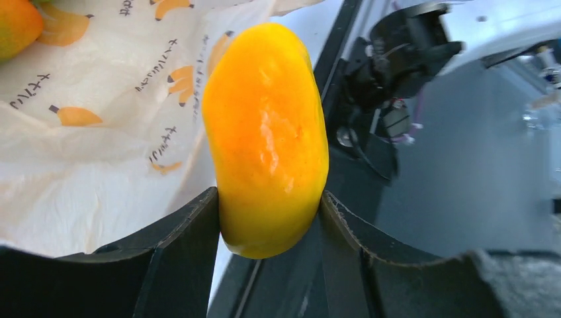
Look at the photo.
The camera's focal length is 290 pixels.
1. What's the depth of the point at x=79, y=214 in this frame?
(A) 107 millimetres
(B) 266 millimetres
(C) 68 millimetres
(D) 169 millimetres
(B) 266 millimetres
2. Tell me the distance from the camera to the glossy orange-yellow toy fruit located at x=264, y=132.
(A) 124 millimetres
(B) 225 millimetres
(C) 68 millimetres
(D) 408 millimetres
(A) 124 millimetres
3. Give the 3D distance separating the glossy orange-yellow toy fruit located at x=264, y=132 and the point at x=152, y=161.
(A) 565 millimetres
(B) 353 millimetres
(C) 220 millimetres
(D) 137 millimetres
(C) 220 millimetres
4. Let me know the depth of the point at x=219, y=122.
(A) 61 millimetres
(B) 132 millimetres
(B) 132 millimetres
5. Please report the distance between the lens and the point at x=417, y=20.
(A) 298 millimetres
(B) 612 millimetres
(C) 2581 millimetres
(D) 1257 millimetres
(A) 298 millimetres
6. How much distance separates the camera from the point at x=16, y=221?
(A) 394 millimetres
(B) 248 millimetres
(B) 248 millimetres
